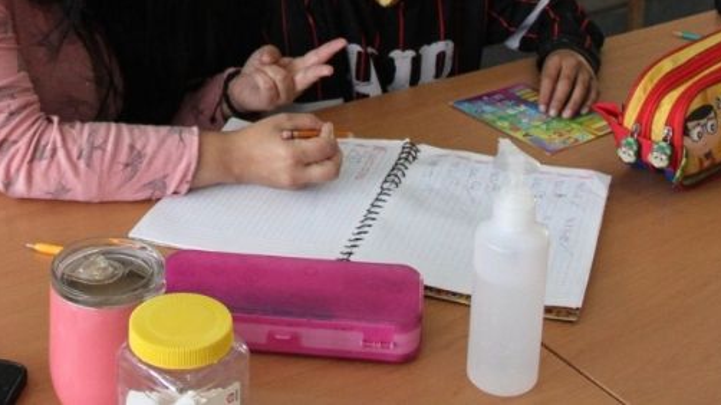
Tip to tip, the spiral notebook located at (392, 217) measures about 1.2 feet.
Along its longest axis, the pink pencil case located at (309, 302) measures 0.6 feet.
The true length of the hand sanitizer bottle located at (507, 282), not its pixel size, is 0.6 feet.
